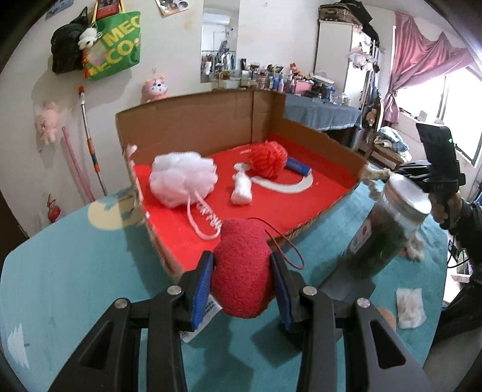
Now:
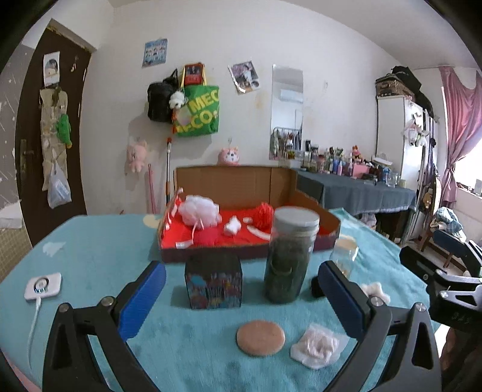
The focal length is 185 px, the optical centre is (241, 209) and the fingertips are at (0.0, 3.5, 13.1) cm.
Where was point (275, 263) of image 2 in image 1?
[386, 252]
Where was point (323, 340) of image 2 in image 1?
[411, 300]
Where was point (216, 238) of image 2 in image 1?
[228, 212]
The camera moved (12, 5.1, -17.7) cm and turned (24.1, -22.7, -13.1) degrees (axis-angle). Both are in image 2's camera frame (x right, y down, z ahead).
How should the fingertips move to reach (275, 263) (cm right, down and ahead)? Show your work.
In image 1: (386, 252)
Lens distortion: too large to triangulate
Estimated depth ~ 21.7 cm
Right of the camera ~ 4.2 cm
Down from the camera ~ 6.6 cm
Offset = (right, down, depth) - fingertips = (4.2, 6.6, 21.7) - (0.0, 3.5, 13.1) = (4.2, 3.1, 8.6) cm
Would closing now pinch that exact spot? no
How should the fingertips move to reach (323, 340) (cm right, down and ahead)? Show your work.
In image 1: (411, 300)
Lens distortion: too large to triangulate
Estimated depth ~ 15.8 cm
Right of the camera ~ 9.4 cm
Down from the camera ~ 15.1 cm
Offset = (right, down, depth) - fingertips = (9.4, 15.1, 15.8) - (0.0, 3.5, 13.1) = (9.4, 11.6, 2.7) cm
Would closing now pinch that exact spot? no
